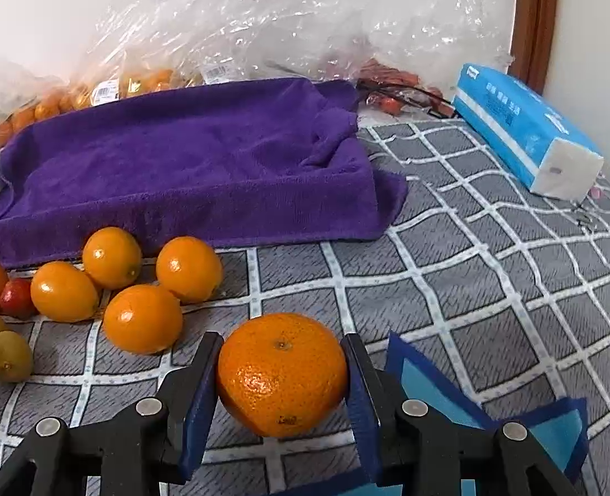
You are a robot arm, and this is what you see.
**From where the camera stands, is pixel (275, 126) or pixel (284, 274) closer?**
pixel (284, 274)

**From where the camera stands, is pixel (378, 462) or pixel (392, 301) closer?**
pixel (378, 462)

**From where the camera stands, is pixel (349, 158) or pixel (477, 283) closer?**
pixel (477, 283)

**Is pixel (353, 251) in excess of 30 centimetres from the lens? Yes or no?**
no

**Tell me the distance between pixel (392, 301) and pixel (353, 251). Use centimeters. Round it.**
4

